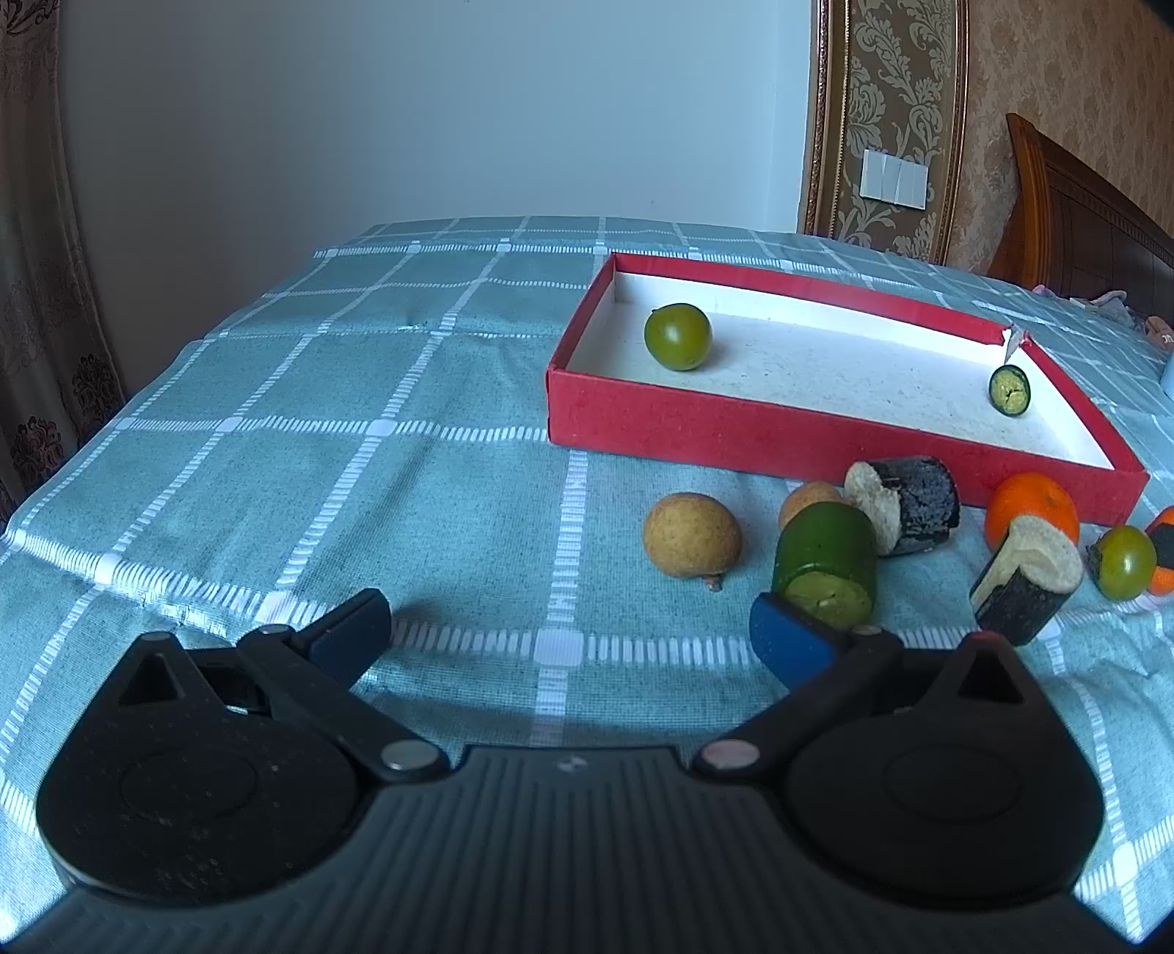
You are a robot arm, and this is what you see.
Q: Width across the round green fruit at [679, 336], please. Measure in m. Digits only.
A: 0.034
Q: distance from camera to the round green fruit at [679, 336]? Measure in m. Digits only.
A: 0.260
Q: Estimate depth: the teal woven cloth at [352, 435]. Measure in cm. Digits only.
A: 23.3
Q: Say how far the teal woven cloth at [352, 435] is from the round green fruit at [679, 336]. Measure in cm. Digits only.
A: 16.1
